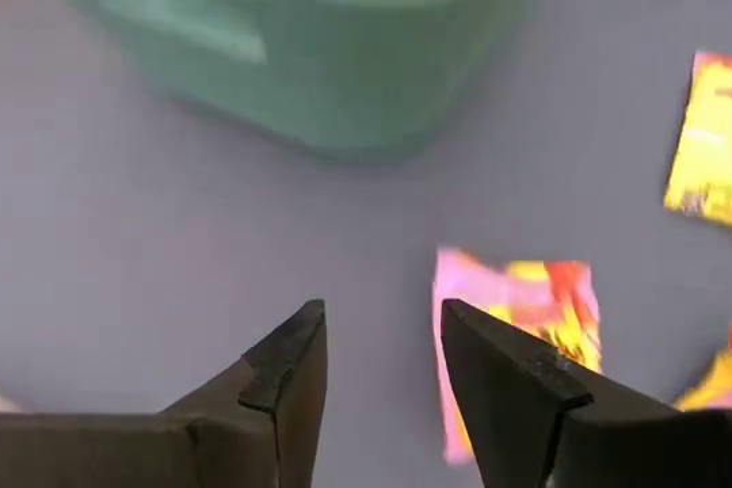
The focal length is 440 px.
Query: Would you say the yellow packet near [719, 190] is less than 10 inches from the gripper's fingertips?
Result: yes
